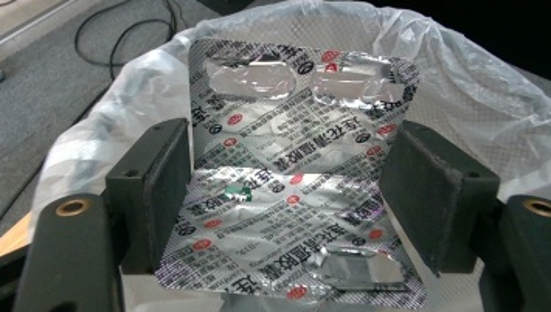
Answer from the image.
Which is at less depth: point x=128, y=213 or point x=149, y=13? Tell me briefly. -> Point x=128, y=213, by the look of it.
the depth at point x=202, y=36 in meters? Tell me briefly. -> It's about 0.183 meters away.
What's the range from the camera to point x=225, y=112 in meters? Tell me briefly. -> It's roughly 0.105 meters from the lens.
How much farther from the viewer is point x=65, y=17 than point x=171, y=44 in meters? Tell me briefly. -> Point x=65, y=17 is farther by 1.279 meters.
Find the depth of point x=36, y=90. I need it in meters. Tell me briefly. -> Somewhere near 1.256 meters.
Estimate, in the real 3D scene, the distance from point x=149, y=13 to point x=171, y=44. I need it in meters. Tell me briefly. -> They're about 1.533 meters apart.
